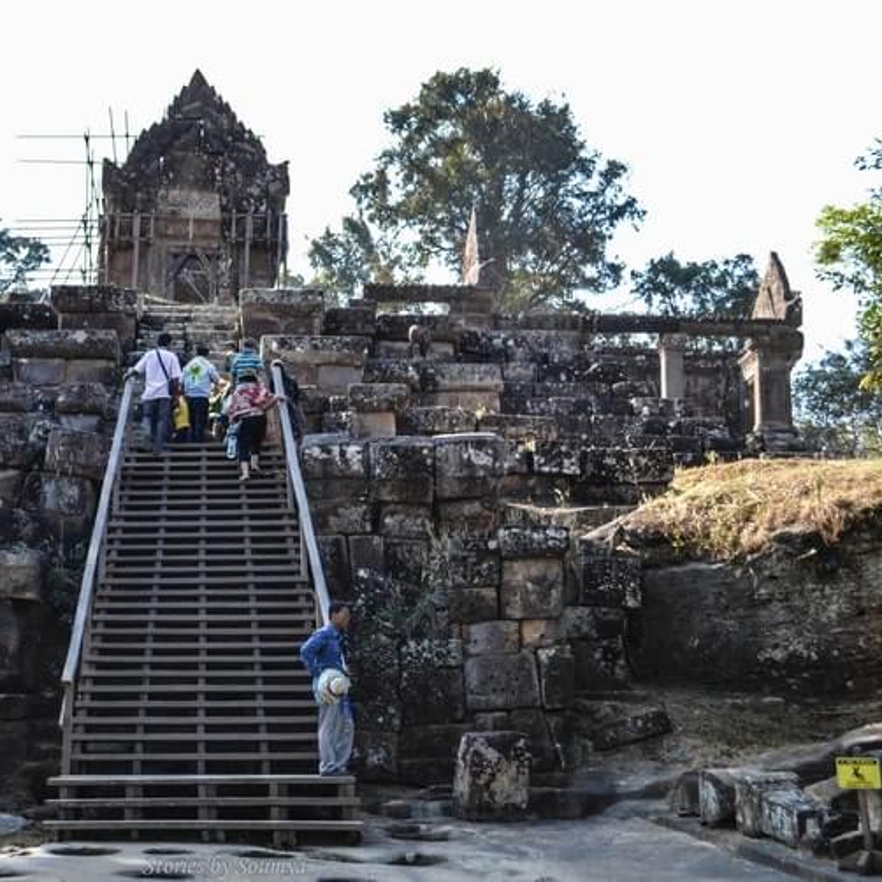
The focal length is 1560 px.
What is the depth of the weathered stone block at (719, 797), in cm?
898.4
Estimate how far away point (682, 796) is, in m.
9.469
